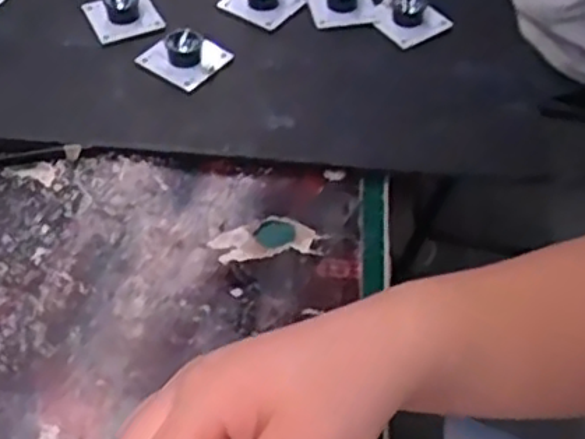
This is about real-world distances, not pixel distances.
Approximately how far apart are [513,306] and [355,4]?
0.898 feet

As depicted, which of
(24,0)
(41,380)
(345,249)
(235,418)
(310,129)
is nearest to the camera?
(235,418)

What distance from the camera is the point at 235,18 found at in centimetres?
51.3

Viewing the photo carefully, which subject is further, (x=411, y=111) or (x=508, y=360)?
(x=411, y=111)

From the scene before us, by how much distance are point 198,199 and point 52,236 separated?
7.7cm

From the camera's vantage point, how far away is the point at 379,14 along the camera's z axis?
51.4 cm

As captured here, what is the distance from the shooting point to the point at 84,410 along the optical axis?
1.124 ft

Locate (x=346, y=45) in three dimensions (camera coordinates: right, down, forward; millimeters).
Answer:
(35, -111, 505)

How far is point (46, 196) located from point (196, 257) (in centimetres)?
9.0

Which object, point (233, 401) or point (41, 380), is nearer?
point (233, 401)

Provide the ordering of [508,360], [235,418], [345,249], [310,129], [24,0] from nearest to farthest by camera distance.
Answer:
1. [235,418]
2. [508,360]
3. [345,249]
4. [310,129]
5. [24,0]

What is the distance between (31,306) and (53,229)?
46 millimetres

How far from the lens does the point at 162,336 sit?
0.367 metres

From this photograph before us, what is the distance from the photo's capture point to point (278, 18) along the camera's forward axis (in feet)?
1.662

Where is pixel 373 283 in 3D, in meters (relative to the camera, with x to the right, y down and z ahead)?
(0.040, 0.031, 0.399)

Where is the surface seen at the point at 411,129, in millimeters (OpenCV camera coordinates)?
(69, -52, 460)

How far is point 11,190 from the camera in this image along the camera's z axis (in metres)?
0.417

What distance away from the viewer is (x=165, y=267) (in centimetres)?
39.1

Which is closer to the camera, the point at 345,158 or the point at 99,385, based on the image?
the point at 99,385

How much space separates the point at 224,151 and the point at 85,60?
0.352 feet

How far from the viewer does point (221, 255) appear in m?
0.398

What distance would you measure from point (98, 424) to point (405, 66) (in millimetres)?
285

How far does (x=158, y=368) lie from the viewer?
1.171 ft
